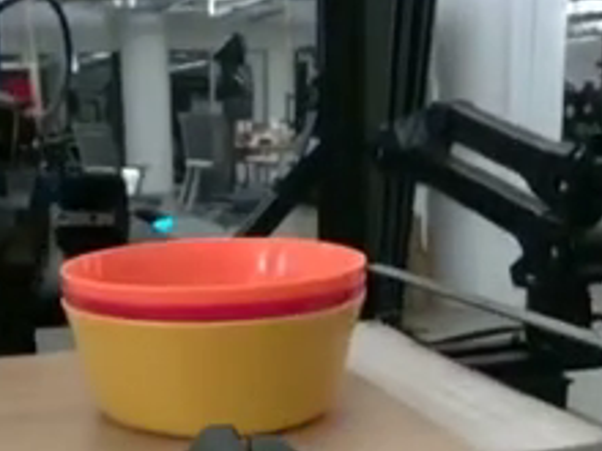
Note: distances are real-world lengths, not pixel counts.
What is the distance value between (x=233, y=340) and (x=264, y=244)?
11.4 cm

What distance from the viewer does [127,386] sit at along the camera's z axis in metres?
0.320

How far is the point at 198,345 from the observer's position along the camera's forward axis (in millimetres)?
306

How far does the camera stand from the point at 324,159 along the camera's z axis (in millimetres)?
831

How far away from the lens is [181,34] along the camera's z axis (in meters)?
4.332

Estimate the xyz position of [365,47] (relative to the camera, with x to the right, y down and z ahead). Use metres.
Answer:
(0.052, -0.155, 0.820)

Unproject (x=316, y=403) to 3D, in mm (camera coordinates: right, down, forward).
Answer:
(5, 67, 335)

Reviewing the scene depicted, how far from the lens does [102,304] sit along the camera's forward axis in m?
0.315

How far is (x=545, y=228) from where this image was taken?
95.1 cm

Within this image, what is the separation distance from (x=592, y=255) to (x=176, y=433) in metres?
0.712

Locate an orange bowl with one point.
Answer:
[214,269]

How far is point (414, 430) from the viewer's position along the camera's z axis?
1.085ft

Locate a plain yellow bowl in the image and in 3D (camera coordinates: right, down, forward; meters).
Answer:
(214, 375), at (-0.031, 0.053, 0.311)

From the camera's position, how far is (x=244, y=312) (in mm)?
308
